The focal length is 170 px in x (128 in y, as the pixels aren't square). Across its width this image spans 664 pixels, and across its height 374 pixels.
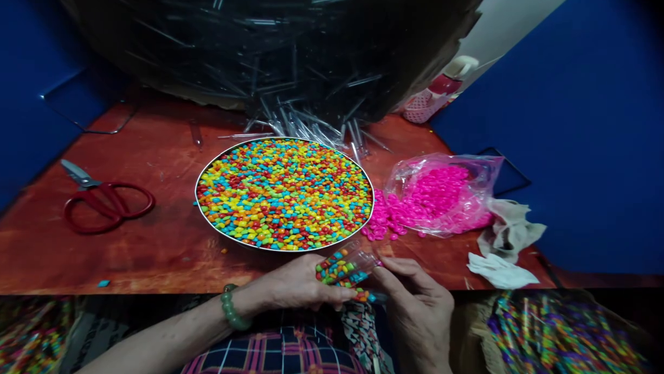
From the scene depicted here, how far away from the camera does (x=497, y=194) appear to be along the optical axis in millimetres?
454

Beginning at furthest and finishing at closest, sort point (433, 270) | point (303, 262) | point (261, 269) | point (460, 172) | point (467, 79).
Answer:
point (467, 79), point (460, 172), point (433, 270), point (261, 269), point (303, 262)

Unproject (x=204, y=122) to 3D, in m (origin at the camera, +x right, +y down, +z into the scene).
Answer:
(-0.296, -0.198, 0.375)

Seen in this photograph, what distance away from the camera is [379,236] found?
314 millimetres

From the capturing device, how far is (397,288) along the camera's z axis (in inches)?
7.30

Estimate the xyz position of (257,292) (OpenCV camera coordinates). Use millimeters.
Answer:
(-75, 142, 156)

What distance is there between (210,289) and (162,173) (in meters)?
0.271

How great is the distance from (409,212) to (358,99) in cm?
41.2

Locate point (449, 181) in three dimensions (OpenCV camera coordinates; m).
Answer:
(0.261, -0.016, 0.416)

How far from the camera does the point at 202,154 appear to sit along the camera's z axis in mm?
324

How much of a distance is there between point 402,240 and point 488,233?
0.208 meters

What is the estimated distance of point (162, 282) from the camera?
0.187 metres

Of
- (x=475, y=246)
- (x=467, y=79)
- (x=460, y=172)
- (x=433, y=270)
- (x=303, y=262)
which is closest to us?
(x=303, y=262)

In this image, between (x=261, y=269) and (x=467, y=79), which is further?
(x=467, y=79)

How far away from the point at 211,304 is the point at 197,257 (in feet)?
0.321

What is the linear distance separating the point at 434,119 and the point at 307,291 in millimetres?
744

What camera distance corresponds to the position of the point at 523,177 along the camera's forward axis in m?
0.436

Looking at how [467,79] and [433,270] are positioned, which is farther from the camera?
[467,79]

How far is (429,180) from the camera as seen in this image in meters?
0.418

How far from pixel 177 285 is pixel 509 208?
60.2 centimetres

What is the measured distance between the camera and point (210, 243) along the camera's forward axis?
0.756ft

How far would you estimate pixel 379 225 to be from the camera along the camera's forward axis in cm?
32.9

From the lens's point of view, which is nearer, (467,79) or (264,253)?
(264,253)
